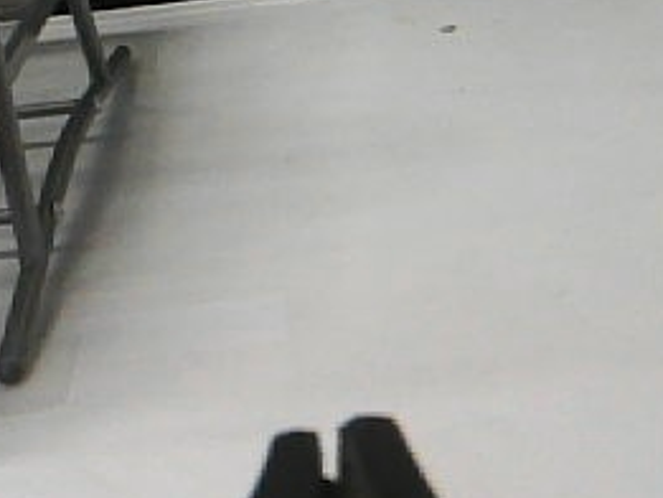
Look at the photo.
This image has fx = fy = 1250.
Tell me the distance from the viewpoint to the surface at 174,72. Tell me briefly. Close to 65.1 cm.
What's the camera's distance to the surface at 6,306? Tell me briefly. Roughly 48.5 cm from the viewpoint.
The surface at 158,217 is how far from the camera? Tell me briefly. 52.8 cm.
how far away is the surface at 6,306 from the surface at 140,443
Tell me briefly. About 10.9 cm apart.
